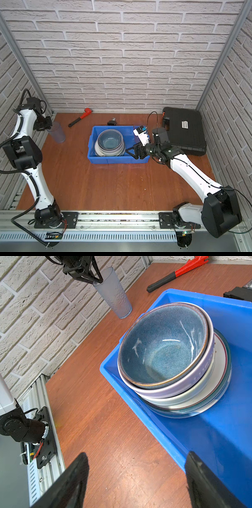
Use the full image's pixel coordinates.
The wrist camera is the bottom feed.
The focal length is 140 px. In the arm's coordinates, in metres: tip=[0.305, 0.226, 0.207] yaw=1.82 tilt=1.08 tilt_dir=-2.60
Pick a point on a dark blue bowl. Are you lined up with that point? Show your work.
Dark blue bowl: pixel (160, 347)
Where the gripper would land if it went straight down: (175, 462)
Offset right in the image: about -0.004 m
Offset up in the image: about 0.189 m
Image right, in the arm's axes = (cos(yaw), sin(yaw)) = (cos(1.82), sin(1.82)) = (-0.247, 0.969)
Image up, in the arm's axes = (-sin(yaw), cos(yaw)) = (-0.969, -0.247)
Move = offset right * image right + offset up * image up = -0.004 * (-0.247, 0.969) + 0.189 * (-0.969, -0.247) = (-0.182, -0.051) m
Goal = tip + move = (0.305, 0.226) + (-0.182, -0.051) = (0.123, 0.175) m
Distance to move = sqrt((-0.182)^2 + (-0.051)^2) = 0.189 m
Lined up (within 0.02 m)? 0.189 >= 0.02, so no
